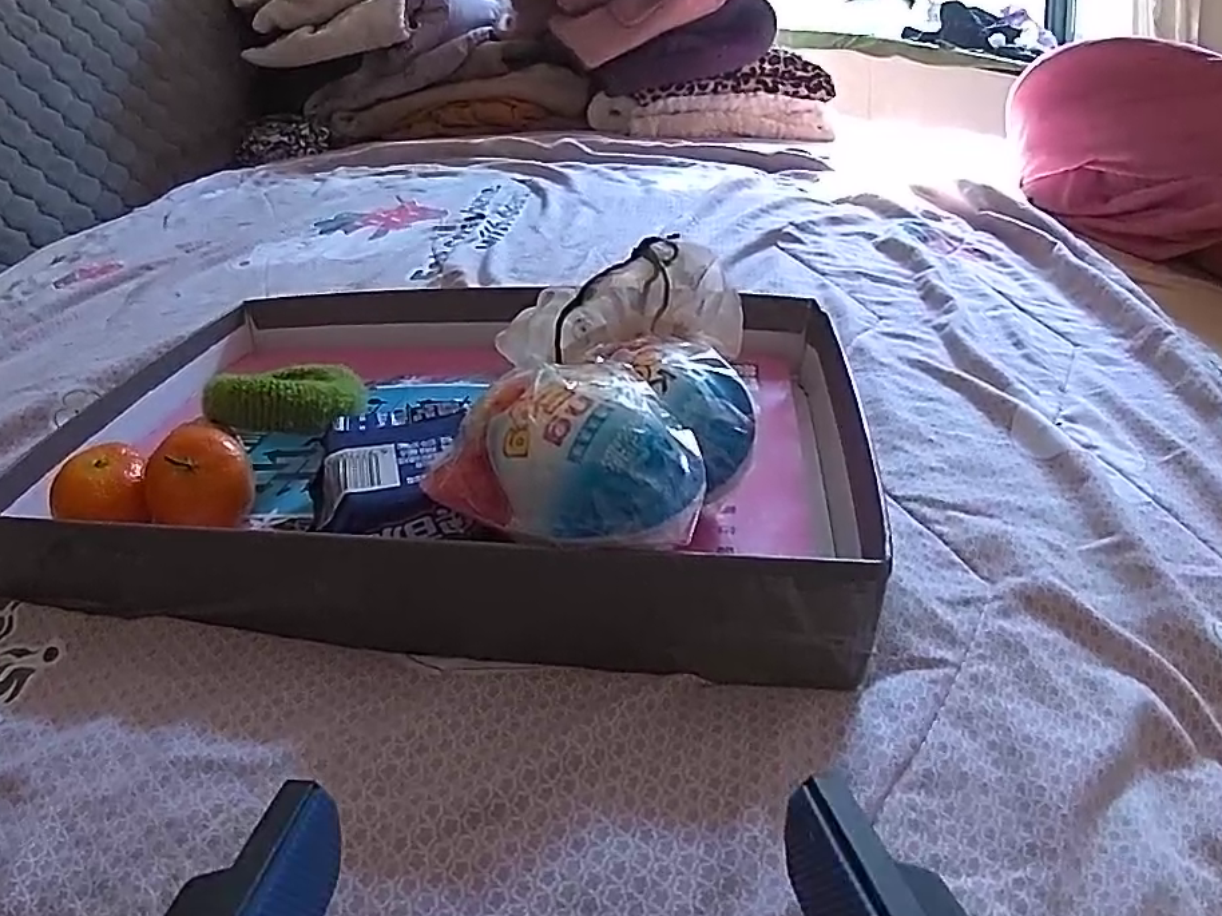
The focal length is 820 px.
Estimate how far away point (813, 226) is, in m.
0.564
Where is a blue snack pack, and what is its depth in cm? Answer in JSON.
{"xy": [377, 478], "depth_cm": 24.3}
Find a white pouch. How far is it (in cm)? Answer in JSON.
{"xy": [645, 300], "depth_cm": 25.1}
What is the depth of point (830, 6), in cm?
239.2
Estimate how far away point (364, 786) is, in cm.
17.2
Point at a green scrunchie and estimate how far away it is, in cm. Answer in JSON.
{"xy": [282, 393], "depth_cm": 28.1}
